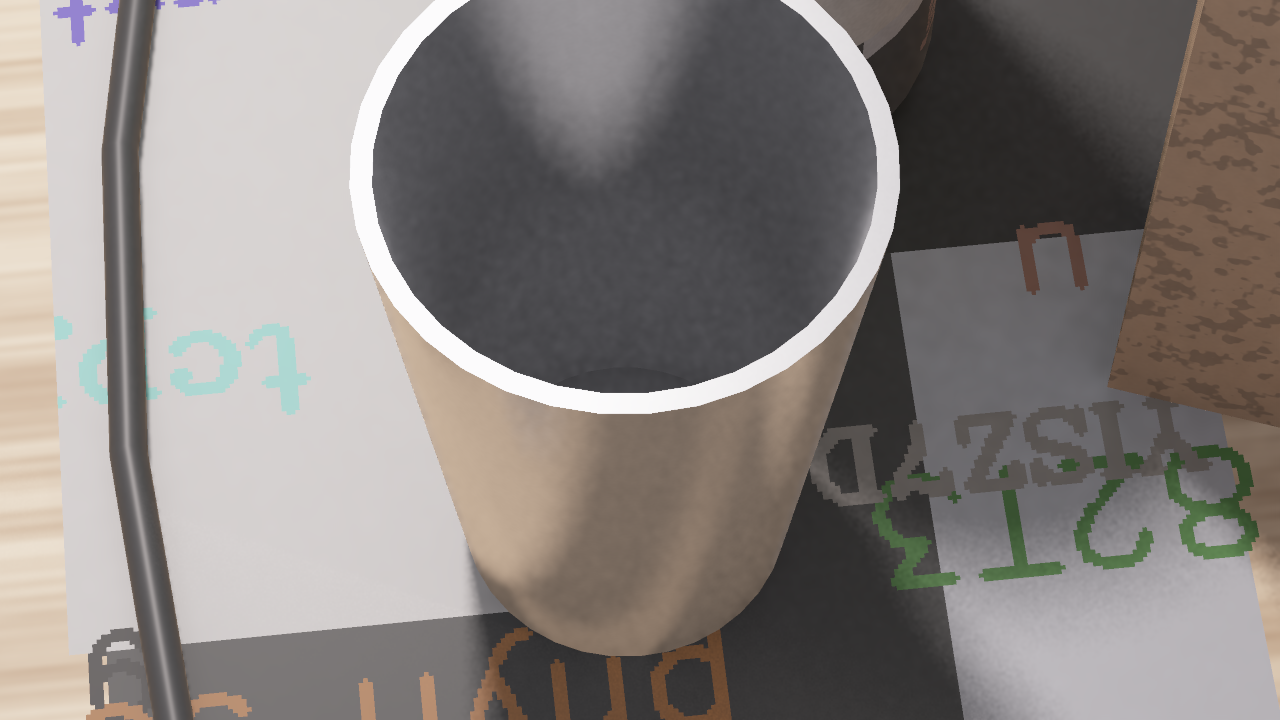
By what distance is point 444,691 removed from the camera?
597mm

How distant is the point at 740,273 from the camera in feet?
1.913

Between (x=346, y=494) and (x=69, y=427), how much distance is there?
47 mm

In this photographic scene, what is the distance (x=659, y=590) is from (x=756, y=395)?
2.90 inches

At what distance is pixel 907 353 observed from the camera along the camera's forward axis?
624 millimetres

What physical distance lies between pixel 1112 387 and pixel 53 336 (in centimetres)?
17.3

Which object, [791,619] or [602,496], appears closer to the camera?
[602,496]

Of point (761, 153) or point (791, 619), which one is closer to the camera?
point (761, 153)

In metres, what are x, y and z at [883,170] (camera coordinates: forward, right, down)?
(0.513, 0.033, -0.025)

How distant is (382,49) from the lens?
2.130ft

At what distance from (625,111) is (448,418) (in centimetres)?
6.0

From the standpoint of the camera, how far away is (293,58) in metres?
0.648

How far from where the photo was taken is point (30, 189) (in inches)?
25.07

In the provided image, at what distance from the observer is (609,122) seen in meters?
0.562

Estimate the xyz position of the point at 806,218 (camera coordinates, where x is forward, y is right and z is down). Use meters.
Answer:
(0.555, 0.024, -0.021)

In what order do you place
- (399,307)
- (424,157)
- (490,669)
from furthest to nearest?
(490,669)
(424,157)
(399,307)

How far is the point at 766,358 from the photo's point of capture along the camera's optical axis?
50.0 centimetres
